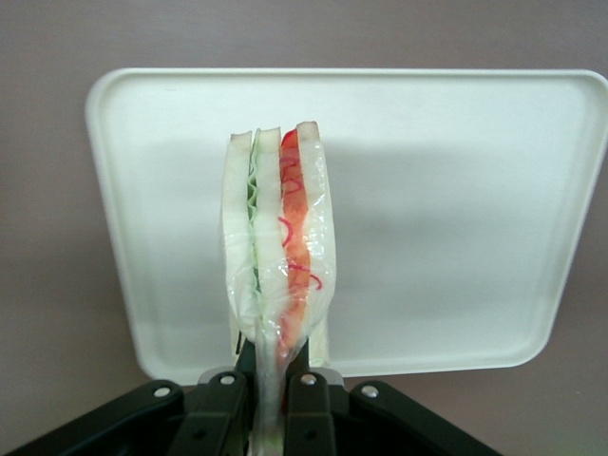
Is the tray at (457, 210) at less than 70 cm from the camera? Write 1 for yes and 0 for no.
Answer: 1
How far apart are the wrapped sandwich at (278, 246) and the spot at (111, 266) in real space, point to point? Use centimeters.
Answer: 22.0 cm.
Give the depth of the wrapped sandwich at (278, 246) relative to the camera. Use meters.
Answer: 0.141 m.
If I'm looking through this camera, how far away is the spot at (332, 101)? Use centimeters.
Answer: 26.6 cm.
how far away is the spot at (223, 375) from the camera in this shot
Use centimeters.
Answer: 11.8 cm.
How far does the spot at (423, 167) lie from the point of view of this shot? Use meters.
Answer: 0.288 m.
